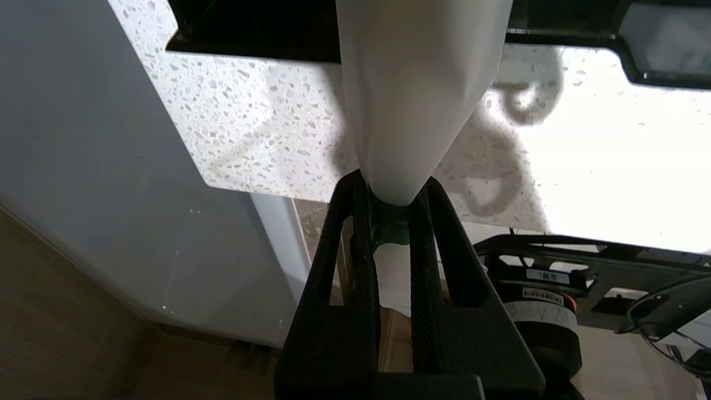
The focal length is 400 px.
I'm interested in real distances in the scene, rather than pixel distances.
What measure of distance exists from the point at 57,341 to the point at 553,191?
63.23 inches

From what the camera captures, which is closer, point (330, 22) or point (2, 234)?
point (330, 22)

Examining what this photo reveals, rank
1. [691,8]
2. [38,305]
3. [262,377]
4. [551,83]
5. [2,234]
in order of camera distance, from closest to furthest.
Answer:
[691,8] → [551,83] → [2,234] → [38,305] → [262,377]

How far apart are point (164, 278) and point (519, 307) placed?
1.15 meters

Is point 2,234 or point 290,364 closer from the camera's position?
point 290,364

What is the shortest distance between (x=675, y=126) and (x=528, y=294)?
261mm

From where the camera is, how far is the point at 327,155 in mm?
220

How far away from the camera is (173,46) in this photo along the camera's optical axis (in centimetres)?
11.6

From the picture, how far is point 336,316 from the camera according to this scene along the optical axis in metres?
0.08

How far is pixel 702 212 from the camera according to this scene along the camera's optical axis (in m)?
0.20

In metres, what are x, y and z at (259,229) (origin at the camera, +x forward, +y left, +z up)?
(0.866, 0.211, -0.064)

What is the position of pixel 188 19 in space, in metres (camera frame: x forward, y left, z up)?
(0.115, 0.048, 0.052)

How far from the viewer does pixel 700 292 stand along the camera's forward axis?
1.222 feet

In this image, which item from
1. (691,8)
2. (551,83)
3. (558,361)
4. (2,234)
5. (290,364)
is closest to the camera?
(290,364)

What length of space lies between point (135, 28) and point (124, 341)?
172.0 cm

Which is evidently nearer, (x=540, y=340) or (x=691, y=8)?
(x=691, y=8)

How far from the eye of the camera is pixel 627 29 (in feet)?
0.35

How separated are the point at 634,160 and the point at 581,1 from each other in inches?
3.88

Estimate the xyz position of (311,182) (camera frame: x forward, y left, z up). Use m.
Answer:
(0.242, 0.028, 0.011)

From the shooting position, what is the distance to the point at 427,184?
0.12m

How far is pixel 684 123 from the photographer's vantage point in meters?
0.16

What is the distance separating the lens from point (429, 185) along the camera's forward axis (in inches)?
4.75

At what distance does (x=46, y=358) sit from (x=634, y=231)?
163.6 centimetres
